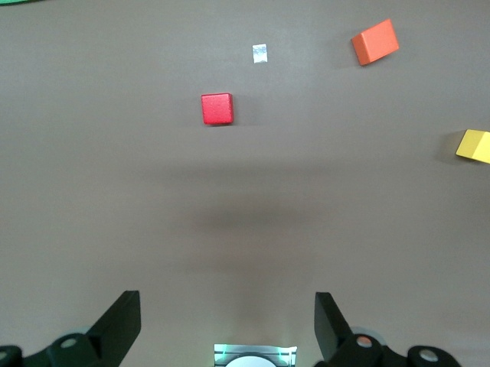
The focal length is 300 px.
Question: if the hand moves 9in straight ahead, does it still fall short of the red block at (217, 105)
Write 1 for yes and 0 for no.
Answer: 1

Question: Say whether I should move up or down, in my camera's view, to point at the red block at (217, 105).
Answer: Head up to aim at the red block at (217, 105).

